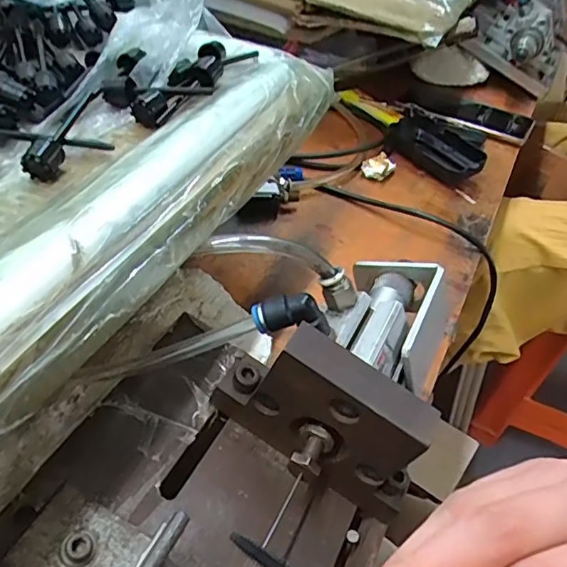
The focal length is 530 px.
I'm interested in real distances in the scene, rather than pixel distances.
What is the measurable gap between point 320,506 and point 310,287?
0.645 feet

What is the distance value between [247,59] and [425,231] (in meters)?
0.224

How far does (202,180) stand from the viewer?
0.248m

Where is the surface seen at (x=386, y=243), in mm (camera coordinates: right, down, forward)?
(91, -36, 472)

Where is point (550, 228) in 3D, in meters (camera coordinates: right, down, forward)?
(0.332, -0.068, 0.661)

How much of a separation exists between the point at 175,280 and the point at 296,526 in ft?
0.518

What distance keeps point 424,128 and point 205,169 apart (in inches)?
16.80

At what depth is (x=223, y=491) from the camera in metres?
0.243

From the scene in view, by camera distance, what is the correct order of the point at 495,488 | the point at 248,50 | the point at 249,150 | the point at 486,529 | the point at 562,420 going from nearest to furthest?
the point at 486,529 < the point at 495,488 < the point at 249,150 < the point at 248,50 < the point at 562,420

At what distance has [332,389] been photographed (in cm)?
21.8

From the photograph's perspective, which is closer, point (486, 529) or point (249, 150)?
point (486, 529)

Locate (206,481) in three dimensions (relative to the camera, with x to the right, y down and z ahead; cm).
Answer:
(-3.5, 9.1, 24.4)

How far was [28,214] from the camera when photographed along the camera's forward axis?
0.743 feet

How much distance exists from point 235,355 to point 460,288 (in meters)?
0.223

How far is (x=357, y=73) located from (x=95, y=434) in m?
0.590

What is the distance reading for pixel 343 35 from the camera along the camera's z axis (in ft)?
2.224

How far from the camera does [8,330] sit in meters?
0.167

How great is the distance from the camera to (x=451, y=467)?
0.908 metres

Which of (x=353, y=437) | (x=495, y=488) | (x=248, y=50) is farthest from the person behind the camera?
(x=248, y=50)

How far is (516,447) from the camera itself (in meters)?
1.129

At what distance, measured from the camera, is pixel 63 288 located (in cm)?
18.4

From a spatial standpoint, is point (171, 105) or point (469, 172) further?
point (469, 172)
